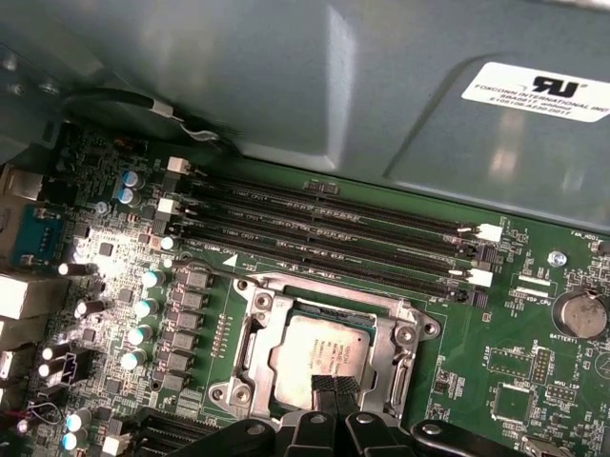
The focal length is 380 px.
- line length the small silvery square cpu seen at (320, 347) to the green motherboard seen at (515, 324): 9.4cm
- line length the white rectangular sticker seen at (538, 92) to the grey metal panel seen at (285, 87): 6.7cm
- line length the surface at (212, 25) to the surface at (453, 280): 14.8cm
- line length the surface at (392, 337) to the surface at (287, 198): 8.4cm
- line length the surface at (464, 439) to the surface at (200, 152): 16.7cm
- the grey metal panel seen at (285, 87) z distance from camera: 11.4cm
